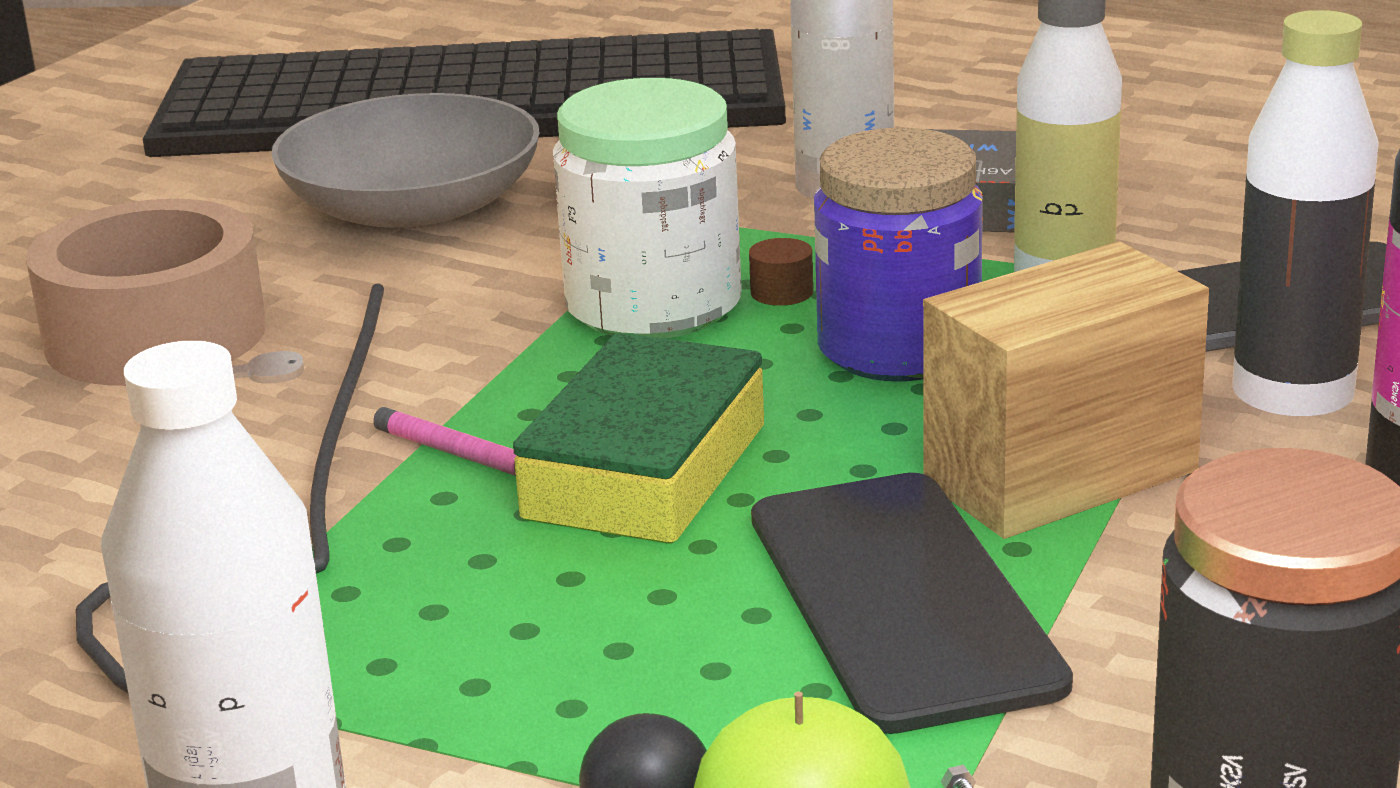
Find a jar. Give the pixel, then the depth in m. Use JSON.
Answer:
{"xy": [647, 207], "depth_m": 1.032}

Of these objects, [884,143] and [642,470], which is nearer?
[642,470]

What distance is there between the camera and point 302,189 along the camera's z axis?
46.14 inches

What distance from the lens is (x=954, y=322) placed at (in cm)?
88.8

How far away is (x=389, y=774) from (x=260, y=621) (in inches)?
5.02

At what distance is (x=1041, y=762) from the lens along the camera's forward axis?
2.539 ft

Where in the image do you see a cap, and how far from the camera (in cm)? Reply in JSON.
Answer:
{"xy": [781, 271], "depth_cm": 108.6}

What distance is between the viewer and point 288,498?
2.246 ft

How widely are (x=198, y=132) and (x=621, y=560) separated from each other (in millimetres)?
516

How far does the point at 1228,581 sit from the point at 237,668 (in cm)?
28.3

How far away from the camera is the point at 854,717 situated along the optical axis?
70.2cm

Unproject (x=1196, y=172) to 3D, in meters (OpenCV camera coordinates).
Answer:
(0.259, -0.115, 1.217)

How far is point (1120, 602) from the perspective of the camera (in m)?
0.86

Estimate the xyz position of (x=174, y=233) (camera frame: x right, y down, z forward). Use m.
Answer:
(-0.251, -0.077, 1.115)

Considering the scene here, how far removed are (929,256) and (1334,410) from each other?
181mm

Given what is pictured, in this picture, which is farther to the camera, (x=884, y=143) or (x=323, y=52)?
(x=323, y=52)

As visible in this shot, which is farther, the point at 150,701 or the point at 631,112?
the point at 631,112

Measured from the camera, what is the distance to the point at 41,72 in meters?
1.44

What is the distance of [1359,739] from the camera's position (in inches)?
25.55
